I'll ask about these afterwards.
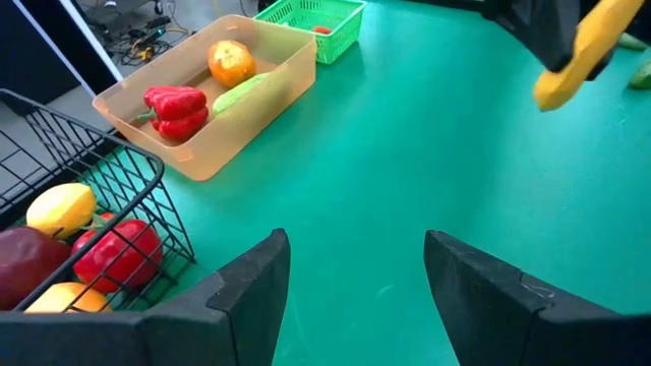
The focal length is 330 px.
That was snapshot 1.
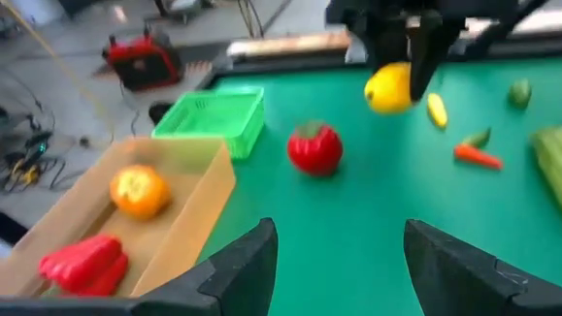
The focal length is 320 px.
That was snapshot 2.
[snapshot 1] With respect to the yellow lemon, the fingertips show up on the right side of the frame.
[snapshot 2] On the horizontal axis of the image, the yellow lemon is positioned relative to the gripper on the right.
